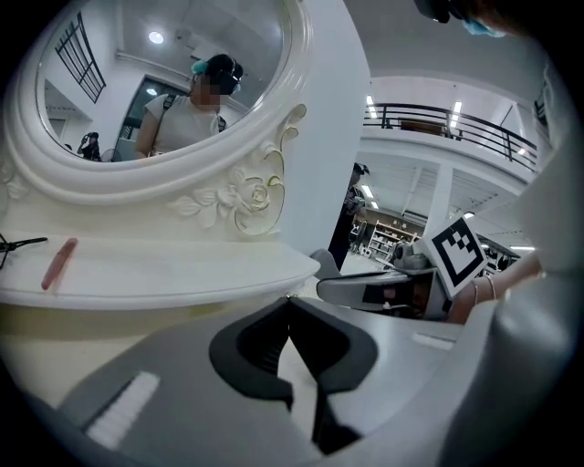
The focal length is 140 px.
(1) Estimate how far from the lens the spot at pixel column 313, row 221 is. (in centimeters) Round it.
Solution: 54 centimeters, roughly.
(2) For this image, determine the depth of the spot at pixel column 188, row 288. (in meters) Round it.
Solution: Depth: 0.11 meters.
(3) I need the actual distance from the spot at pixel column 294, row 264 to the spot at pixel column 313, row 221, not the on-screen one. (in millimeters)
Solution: Estimated: 316 millimeters.
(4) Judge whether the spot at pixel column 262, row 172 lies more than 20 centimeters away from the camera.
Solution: yep
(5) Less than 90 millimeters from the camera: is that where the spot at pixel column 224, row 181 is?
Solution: nope
